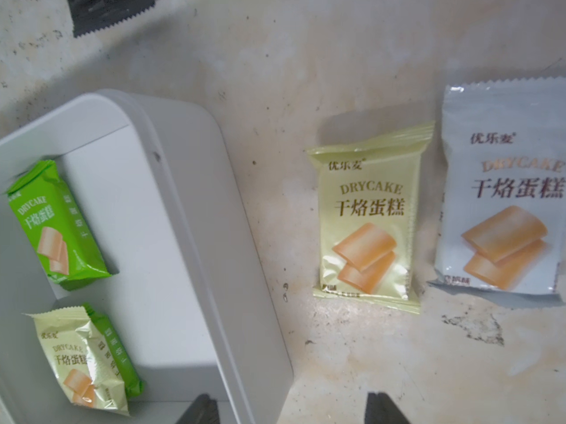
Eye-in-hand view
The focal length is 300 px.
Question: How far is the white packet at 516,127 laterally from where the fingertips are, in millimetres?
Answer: Right by 85 millimetres

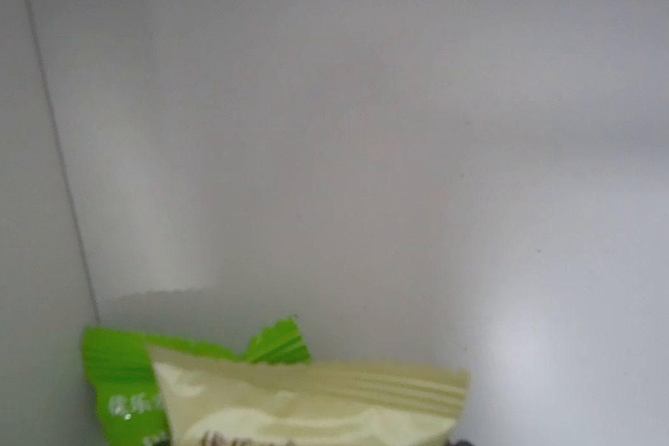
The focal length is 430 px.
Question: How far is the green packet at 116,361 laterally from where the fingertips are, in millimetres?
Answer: Left by 36 millimetres

